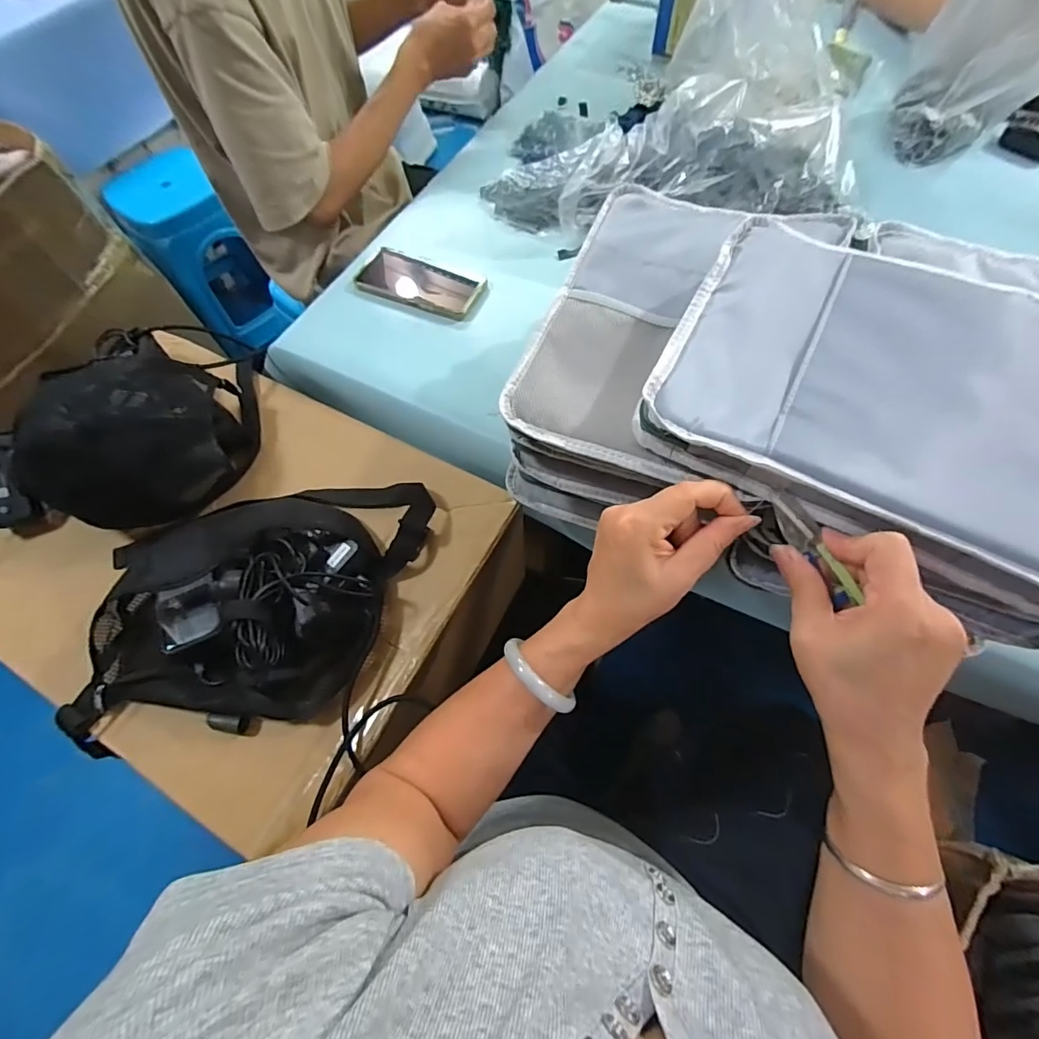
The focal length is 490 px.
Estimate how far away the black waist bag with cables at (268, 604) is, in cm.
48.0
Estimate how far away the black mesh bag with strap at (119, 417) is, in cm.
54.5
